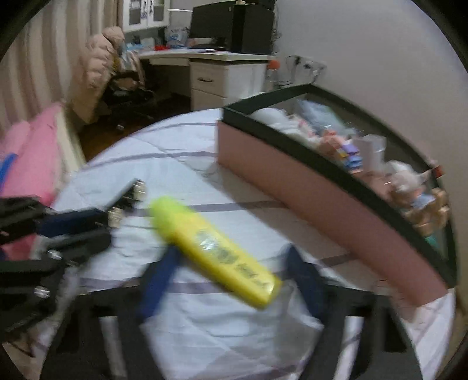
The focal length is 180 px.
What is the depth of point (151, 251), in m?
0.111
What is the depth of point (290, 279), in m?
0.107
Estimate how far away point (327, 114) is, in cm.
20.6
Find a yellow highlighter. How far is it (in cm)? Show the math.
Location: (216, 248)
Endpoints: (197, 269), (225, 234)
Size in the image = sqrt((225 - 197)**2 + (269 - 234)**2) = 45 px
True size ~ 2.9 cm
Distance from the camera = focal length * true size / size in the image = 180 * 2.9 / 45 = 11.6 cm
